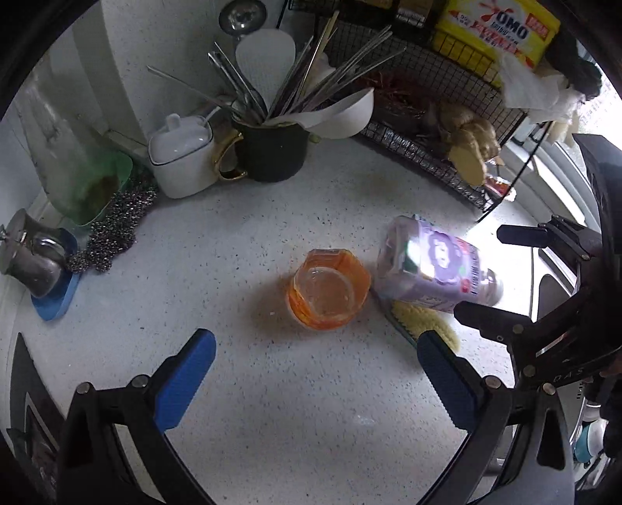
Locate the steel scourer and estimate the distance from the camera (m).
=> <117, 229>, 0.189 m
Camera-to-black mug range, in m?
=> 0.220 m
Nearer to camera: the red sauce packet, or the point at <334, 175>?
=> The camera can't see the red sauce packet from here.
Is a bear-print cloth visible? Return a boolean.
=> False
Given the point at <306, 311> and the point at <139, 222>, return the one closer to the camera.
=> The point at <306, 311>
Where in the image do you see the white lidded pot, and how far from the camera (in m)?
=> <183, 155>, 0.189 m
